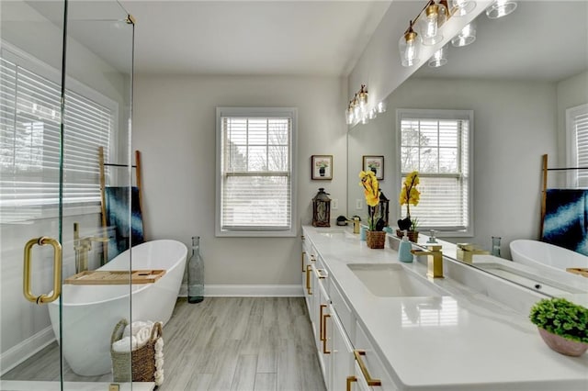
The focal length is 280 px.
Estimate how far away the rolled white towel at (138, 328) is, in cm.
197.9
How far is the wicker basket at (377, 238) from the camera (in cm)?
202.5
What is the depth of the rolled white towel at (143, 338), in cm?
189.4
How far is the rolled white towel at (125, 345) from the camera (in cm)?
170.5
